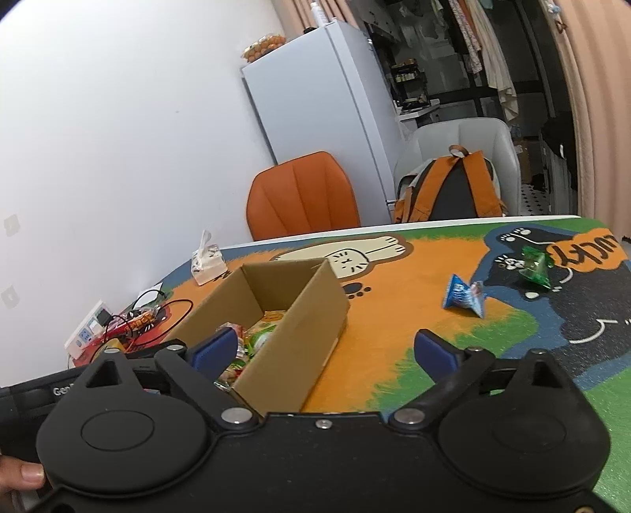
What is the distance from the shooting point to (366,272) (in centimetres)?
49.9

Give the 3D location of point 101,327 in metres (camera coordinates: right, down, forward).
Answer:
(-0.586, 0.177, 0.603)

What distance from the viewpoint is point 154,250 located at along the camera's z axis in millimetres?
898

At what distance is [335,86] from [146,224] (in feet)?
2.975

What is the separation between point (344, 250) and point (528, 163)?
2.610 metres

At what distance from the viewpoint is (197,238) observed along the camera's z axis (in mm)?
1053

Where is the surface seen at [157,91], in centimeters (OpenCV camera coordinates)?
(-63.6, -64.7, 86.5)

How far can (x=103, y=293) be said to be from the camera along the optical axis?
73.0cm

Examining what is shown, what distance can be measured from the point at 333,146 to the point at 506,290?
3.458ft

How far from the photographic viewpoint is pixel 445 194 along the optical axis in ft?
2.606

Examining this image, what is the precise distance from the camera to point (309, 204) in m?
1.266

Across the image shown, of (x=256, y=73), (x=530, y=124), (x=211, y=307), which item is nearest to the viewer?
(x=211, y=307)

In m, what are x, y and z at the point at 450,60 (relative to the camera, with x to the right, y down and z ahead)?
(1.373, -2.157, 2.438)

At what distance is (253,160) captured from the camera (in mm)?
1298

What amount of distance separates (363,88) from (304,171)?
44.0cm

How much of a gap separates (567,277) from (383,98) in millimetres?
1262

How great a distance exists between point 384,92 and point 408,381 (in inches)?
56.82

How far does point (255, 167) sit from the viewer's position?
1308 mm

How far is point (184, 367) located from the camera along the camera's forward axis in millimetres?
75

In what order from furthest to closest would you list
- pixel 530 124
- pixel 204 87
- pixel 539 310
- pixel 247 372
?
pixel 530 124, pixel 204 87, pixel 539 310, pixel 247 372

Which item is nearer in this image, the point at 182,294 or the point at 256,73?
the point at 182,294

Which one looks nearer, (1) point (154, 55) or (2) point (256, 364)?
(2) point (256, 364)
